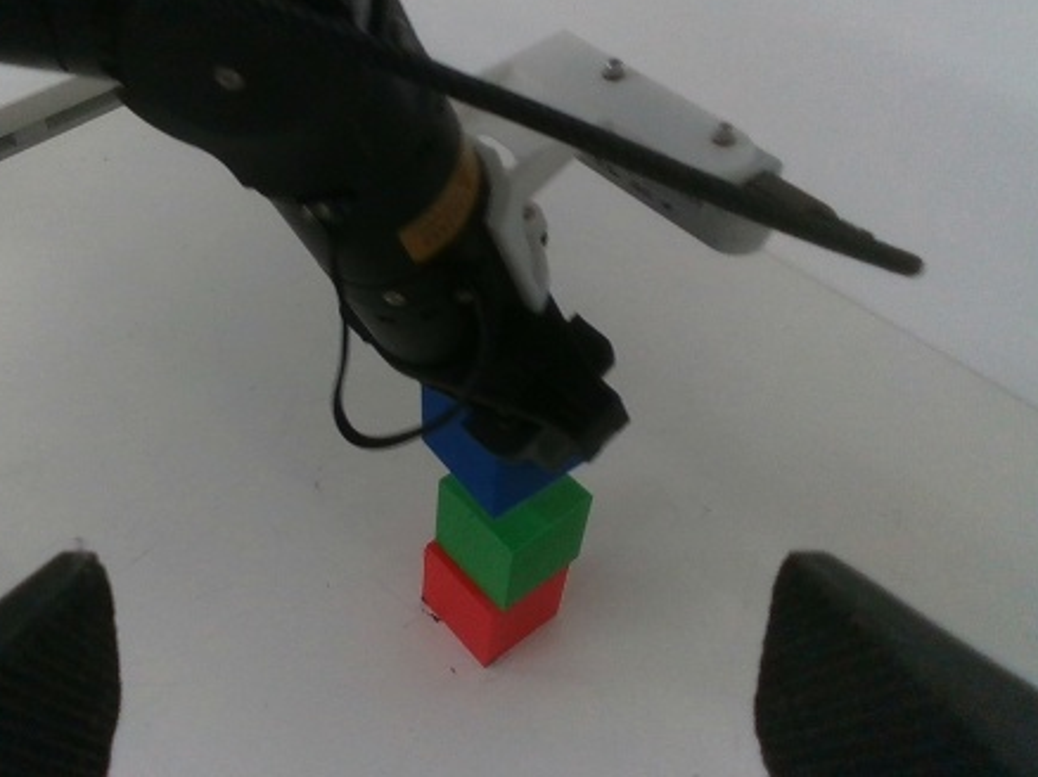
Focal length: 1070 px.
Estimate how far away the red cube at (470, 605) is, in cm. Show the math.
True span ≈ 6.3 cm
Opposite edges: (423, 596), (546, 621)
Span in pixels = √((546 − 423)² + (621 − 596)²) = 126 px
Depth = focal length × true span / span in pixels = 1070 × 6.3 / 126 = 53.5 cm
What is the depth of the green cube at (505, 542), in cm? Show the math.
True span ≈ 6.6 cm
Opposite edges: (439, 542), (581, 542)
Span in pixels = 581 − 439 = 142 px
Depth = focal length × true span / span in pixels = 1070 × 6.6 / 142 = 49.7 cm
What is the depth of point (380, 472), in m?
0.607
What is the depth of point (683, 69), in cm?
71.9
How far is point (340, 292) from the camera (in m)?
0.319
